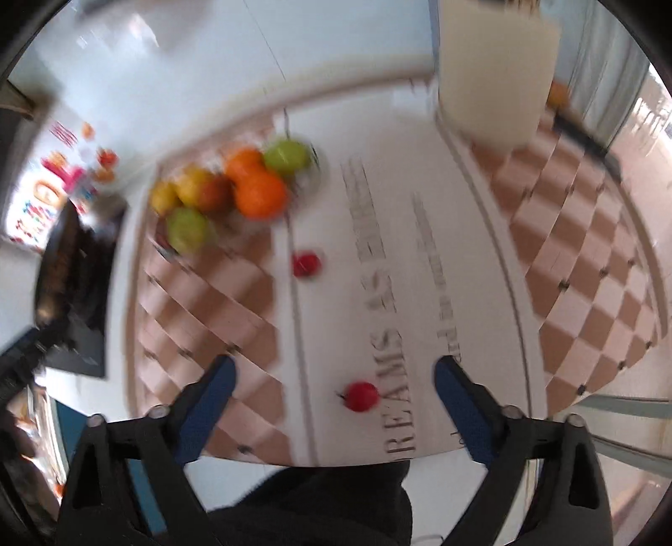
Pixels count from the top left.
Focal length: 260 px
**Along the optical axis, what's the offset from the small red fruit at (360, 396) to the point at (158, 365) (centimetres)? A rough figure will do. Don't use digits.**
Nine centimetres.

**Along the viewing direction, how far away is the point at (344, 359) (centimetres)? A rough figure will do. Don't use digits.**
Twenty-five centimetres.

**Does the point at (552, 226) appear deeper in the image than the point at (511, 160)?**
No.

